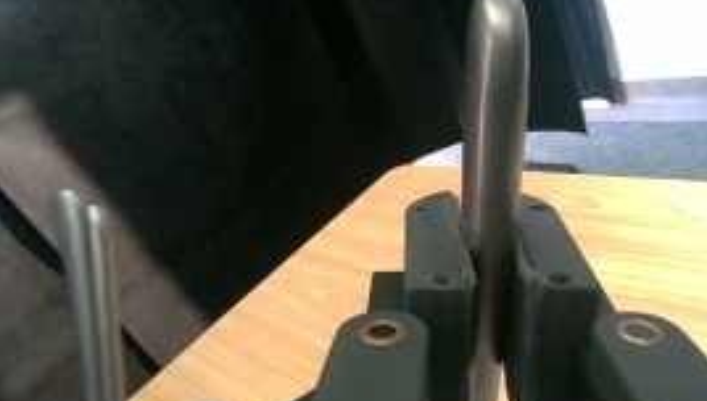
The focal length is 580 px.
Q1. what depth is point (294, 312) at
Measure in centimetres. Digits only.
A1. 52.6

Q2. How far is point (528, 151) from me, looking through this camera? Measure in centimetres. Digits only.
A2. 187.2

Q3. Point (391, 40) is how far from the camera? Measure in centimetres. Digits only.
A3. 156.1

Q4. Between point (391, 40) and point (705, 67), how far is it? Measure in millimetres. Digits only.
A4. 961

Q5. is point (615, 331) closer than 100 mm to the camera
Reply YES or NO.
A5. YES.

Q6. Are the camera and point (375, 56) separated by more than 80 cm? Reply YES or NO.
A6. YES.

